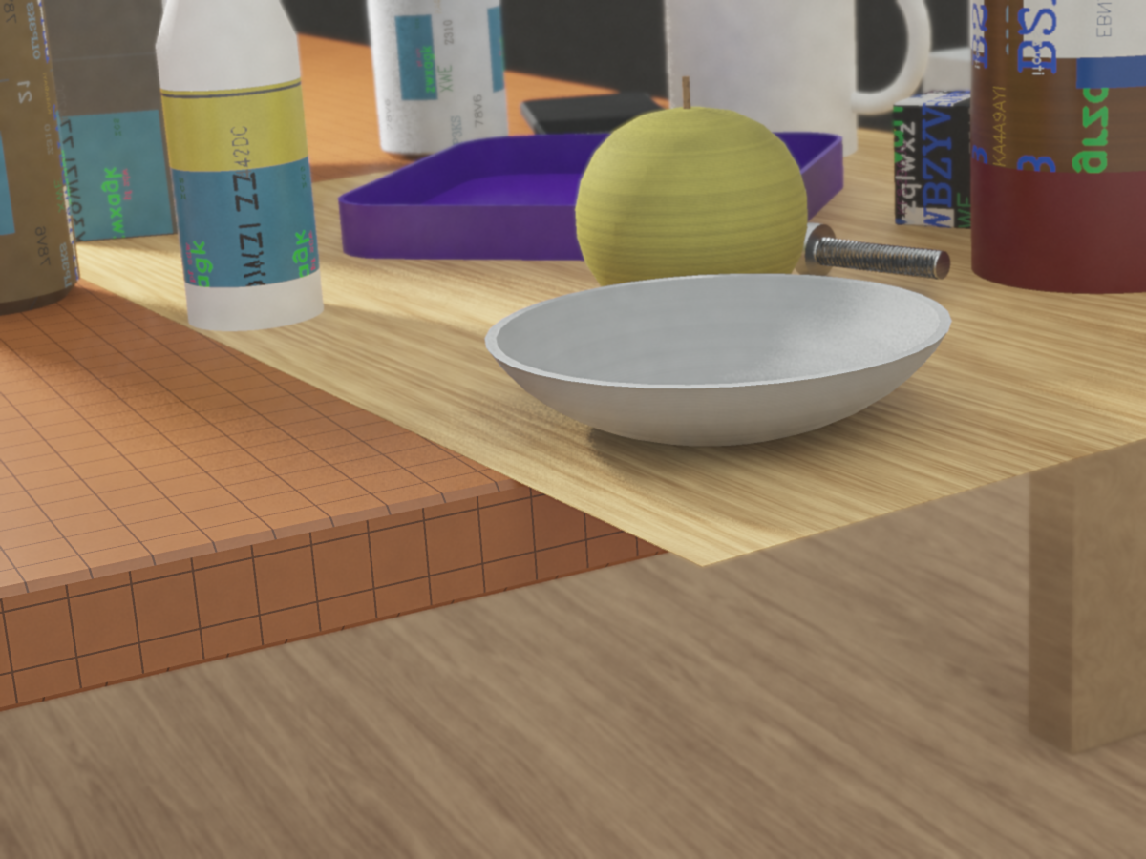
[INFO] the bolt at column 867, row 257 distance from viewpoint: 675mm
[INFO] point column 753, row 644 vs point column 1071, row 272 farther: point column 753, row 644
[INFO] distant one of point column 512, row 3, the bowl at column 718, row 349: point column 512, row 3
